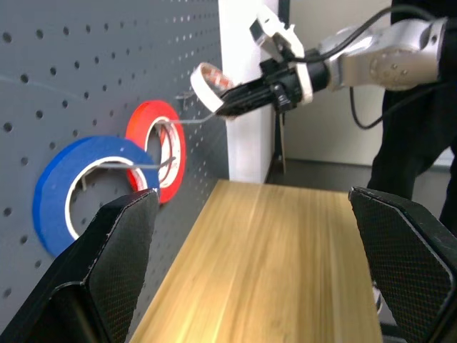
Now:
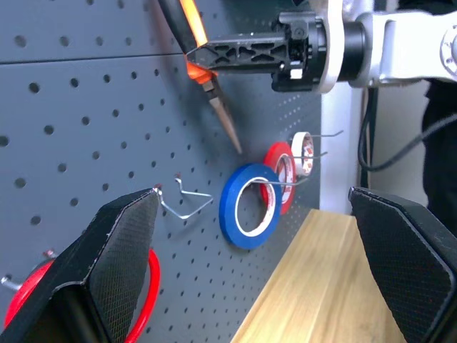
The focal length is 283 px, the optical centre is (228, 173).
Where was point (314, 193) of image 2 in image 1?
[220, 162]
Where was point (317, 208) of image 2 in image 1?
[225, 178]
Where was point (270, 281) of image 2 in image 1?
[166, 282]
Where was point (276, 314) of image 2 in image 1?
[171, 328]
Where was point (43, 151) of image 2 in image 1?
out of view
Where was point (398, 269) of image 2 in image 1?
on the gripper
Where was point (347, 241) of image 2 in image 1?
[256, 217]
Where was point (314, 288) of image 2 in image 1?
[219, 283]
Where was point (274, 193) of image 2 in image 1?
[151, 176]
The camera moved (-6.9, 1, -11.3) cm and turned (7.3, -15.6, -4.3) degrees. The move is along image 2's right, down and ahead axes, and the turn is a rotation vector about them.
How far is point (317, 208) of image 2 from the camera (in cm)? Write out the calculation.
In image 1: (225, 178)
Lens distortion: small
Corrected for the turn = (225, 178) rotated by (-7.3, 15.6, 4.3) degrees = (302, 218)
Parallax in x = 302 − 317 = -15 px
Pixels from centre = 302 − 228 = 74 px
Depth = (focal length × move right − pixels from centre × move ahead) ÷ parallax = (283 × (-6.9) − 74 × (-11.3)) ÷ (-15) = (-1952.7 − (-836.2)) ÷ (-15) = -1116.5 ÷ (-15) = 74.4 cm
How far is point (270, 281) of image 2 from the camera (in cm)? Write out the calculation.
In image 1: (166, 282)
Lens distortion: small
Corrected for the turn = (166, 282) rotated by (-7.3, 15.6, 4.3) degrees = (233, 320)
Parallax in y = 320 − 281 = 39 px
Pixels from centre = 320 − 173 = 147 px
Depth = (focal length × move down − pixels from centre × move ahead) ÷ parallax = (283 × 1 − 147 × (-11.3)) ÷ 39 = (283 − (-1661.1)) ÷ 39 = 1944.1 ÷ 39 = 49.8 cm
